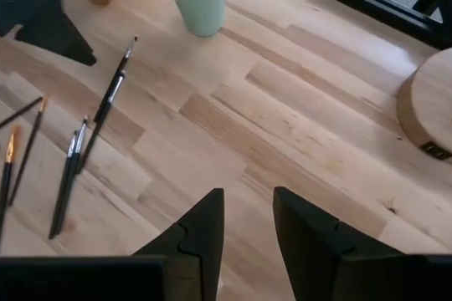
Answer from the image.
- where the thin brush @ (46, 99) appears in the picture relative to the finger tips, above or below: Above.
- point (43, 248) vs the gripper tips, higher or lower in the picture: Lower.
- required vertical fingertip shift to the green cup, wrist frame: Up 10.0 centimeters.
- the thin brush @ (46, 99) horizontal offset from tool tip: Left 26.8 centimeters.
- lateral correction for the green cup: Left 4.2 centimeters.
